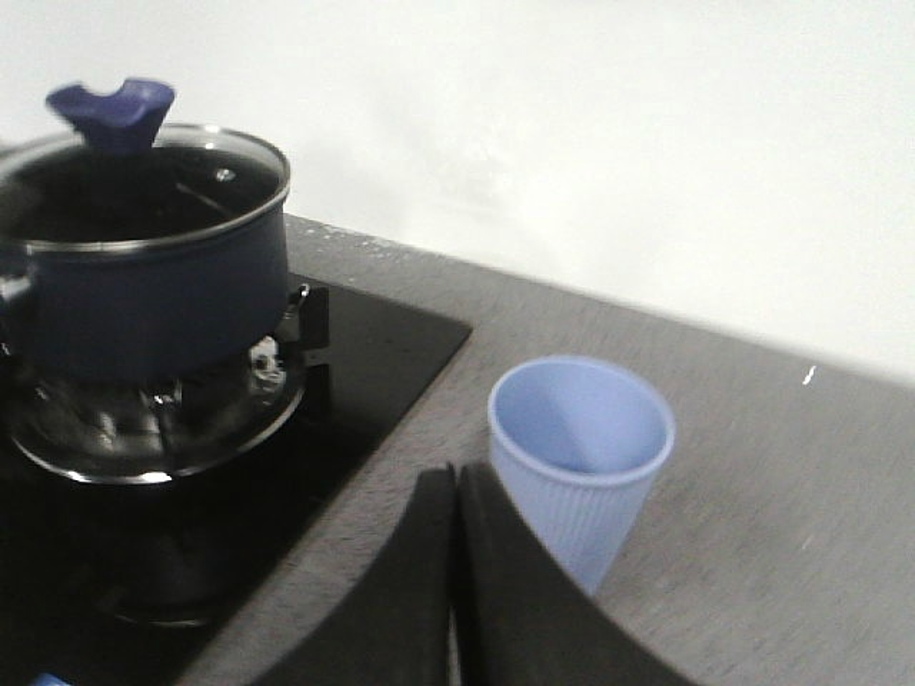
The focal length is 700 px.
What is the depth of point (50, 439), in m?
0.391
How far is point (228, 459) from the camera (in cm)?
40.2
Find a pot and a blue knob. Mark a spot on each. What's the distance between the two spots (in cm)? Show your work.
Pot: pixel (137, 285), depth ≈ 32.7 cm
Blue knob: pixel (110, 110), depth ≈ 34.8 cm
Difference across the image ≈ 8.9 cm
Depth difference = 34.8 − 32.7 = 2.1 cm
Straight-line distance = √(difference across the image² + depth difference²) = √(8.9² + 2.1²) = 9.1 cm
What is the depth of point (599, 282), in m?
0.597
